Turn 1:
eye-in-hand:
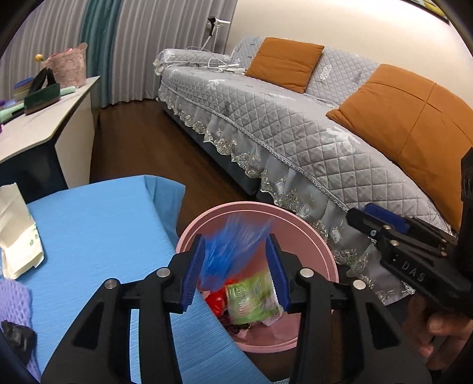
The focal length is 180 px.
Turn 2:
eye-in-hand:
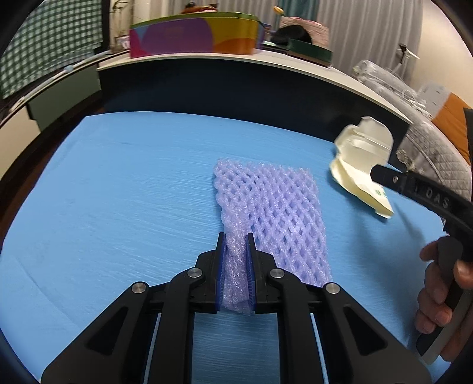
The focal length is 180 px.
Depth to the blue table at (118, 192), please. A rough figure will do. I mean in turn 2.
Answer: 156 millimetres
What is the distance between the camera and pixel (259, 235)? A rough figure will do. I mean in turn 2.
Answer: 128 millimetres
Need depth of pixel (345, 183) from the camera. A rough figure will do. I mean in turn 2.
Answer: 184 millimetres
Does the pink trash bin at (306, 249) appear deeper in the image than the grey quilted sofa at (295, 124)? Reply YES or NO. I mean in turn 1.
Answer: NO
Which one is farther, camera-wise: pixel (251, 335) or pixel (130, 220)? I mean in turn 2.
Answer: pixel (130, 220)
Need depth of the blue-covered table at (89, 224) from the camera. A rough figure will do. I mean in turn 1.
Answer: 175 millimetres
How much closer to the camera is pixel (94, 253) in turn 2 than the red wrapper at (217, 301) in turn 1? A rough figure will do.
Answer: 222 millimetres
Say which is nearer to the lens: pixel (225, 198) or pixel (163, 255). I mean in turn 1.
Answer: pixel (163, 255)
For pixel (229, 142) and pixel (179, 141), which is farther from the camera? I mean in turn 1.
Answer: pixel (179, 141)
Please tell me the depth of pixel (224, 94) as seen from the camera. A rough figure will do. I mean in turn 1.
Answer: 630 millimetres
